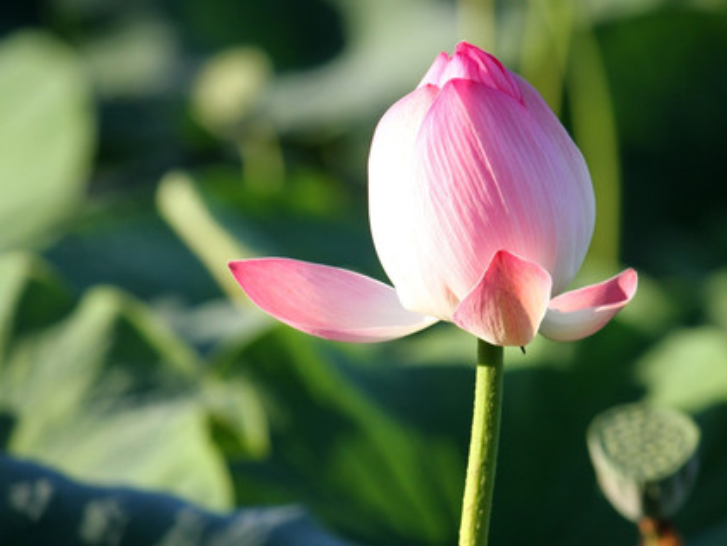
[request] How long is the pointed petal near (326, 300)? I need it in cm. A rough figure will do.
[reply] 10
[request] From this photo, how wide is the green seed pod near (645, 459)? I need it in cm. A rough figure will do.
[reply] 6
[request] Do you know how wide the lotus flower is? I need it in cm. A rough figure will do.
[reply] 15
[request] Judging from the image, how far is the green seed pod near (645, 459) from the lotus flower near (460, 223)? I need it in cm. A rough figure will do.
[reply] 24
[request] How far does the lotus flower lie from the point of view of this shot? I need it in cm. A rough figure will do.
[reply] 86
[request] distance camera the pointed petal near (326, 300)
I need it in cm. A rough figure will do.
[reply] 89
